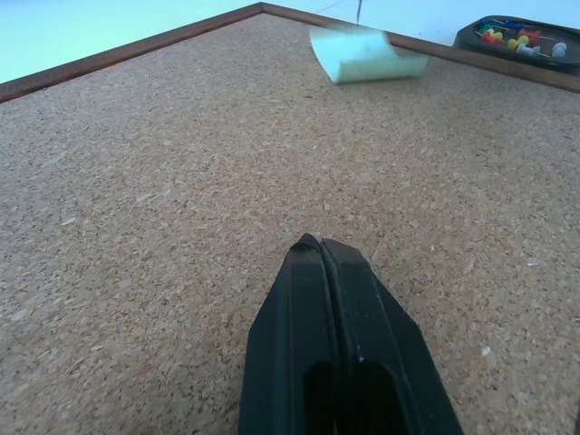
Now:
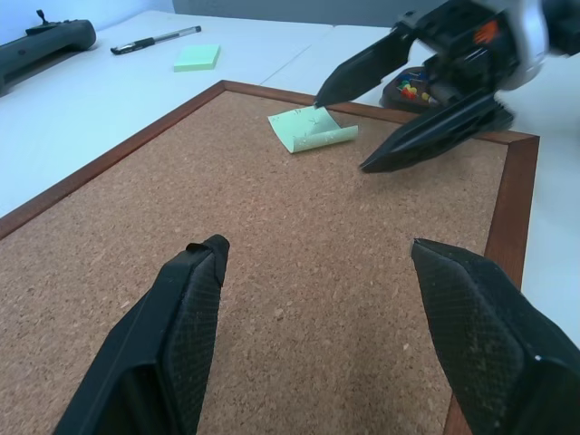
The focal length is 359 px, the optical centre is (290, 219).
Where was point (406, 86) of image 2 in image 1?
[488, 31]
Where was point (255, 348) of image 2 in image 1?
[240, 313]
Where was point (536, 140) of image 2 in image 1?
out of view
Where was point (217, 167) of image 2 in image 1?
[235, 82]
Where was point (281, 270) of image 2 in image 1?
[299, 211]
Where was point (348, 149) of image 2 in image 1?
[408, 85]
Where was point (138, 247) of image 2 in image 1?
[109, 155]
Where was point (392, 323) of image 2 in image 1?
[464, 311]
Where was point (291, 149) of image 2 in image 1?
[334, 77]
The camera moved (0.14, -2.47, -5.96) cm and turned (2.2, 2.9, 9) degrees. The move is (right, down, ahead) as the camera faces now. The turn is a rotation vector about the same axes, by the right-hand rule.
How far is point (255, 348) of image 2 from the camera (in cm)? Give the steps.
Same point in image 1: (240, 313)
Lens distortion: small
Without the rotation = (240, 313) rotated by (-2.2, -2.9, -9) degrees = (237, 337)
Shift in x = 237 - 255 = -18 px
Pixels from centre = 237 - 290 = -53 px
Depth = (focal length × move right - pixels from centre × move ahead) / shift = (359 × 0.14 - (-53) × (-5.96)) / (-18) = (50.26 - 315.88) / (-18) = -265.62 / (-18) = 14.8 cm
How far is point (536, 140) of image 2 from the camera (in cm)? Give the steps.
Same point in image 1: out of view, so can't triangulate
Depth ≈ 25.5 cm
